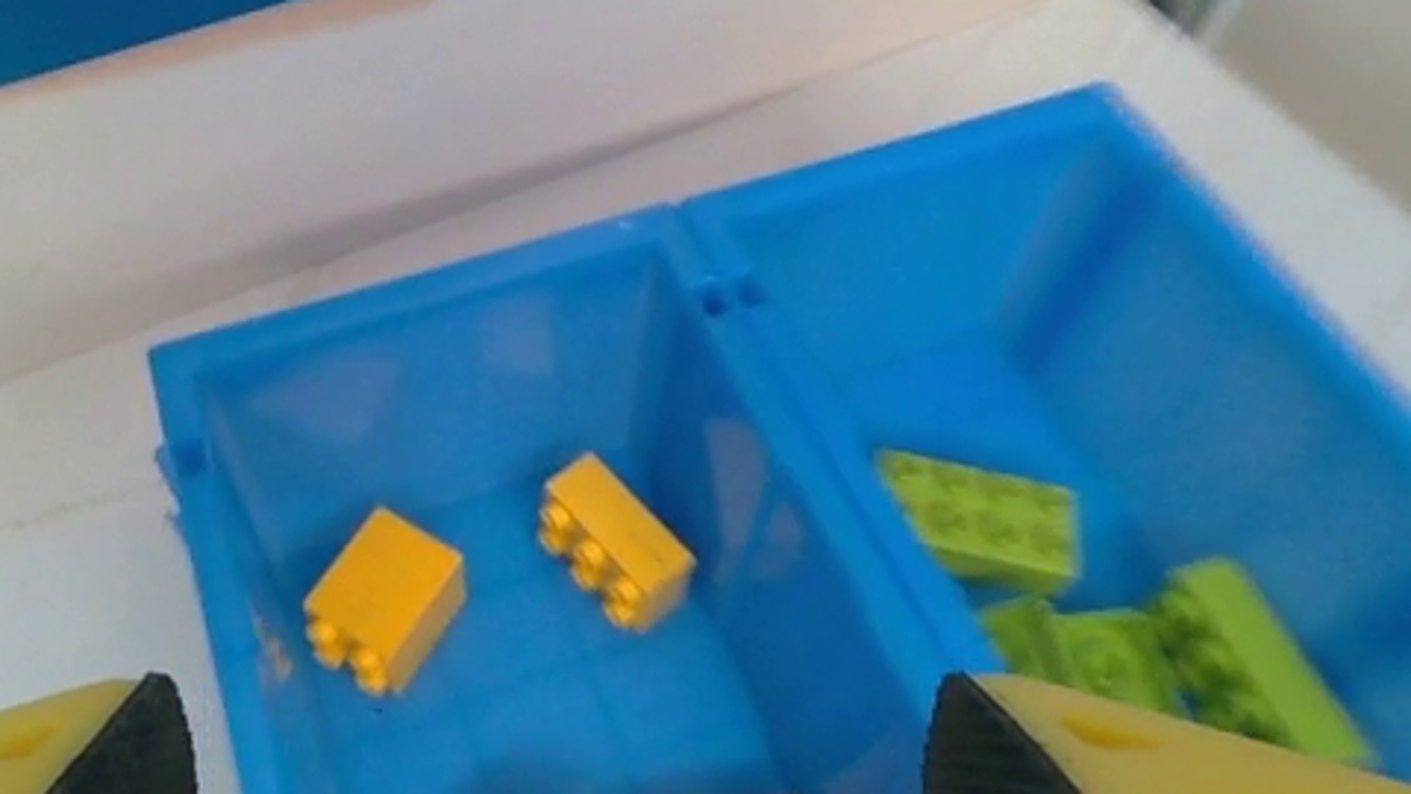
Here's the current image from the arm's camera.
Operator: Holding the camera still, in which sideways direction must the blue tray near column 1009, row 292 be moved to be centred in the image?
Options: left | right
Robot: left
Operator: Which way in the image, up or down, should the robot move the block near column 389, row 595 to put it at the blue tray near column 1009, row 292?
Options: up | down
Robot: up
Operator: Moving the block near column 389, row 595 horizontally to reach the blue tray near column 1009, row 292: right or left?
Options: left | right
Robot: right
